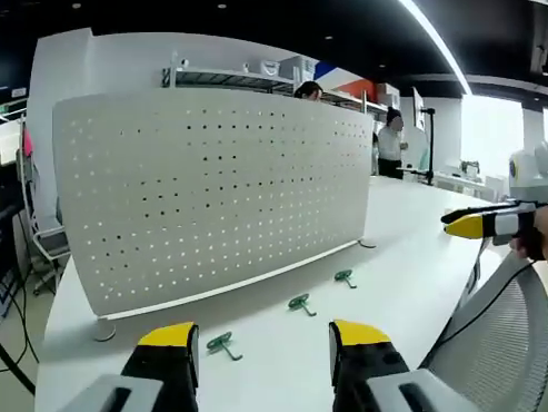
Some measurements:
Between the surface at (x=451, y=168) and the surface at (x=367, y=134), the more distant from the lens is the surface at (x=451, y=168).
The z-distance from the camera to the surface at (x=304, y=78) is 285 cm.
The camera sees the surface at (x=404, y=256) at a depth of 57 cm.
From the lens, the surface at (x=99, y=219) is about 28 cm away.
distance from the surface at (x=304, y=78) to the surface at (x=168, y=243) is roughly 312 cm
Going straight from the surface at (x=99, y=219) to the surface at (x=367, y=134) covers 64 cm.
